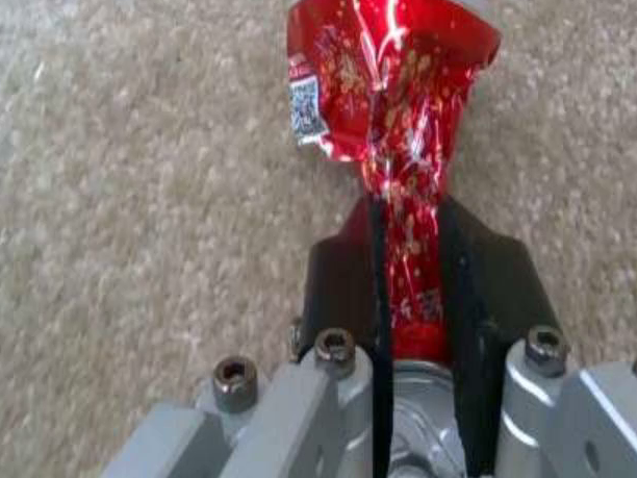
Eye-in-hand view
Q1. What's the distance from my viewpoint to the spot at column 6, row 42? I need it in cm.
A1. ~23.4 centimetres

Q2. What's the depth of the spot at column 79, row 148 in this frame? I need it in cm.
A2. ~21.3 centimetres

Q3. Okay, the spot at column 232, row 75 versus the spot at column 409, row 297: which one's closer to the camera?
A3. the spot at column 409, row 297

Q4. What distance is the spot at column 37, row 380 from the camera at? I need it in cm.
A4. ~16.5 centimetres

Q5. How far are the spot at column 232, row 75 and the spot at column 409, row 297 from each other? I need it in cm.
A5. ~12.1 centimetres

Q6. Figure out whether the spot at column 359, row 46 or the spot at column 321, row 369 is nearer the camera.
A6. the spot at column 321, row 369

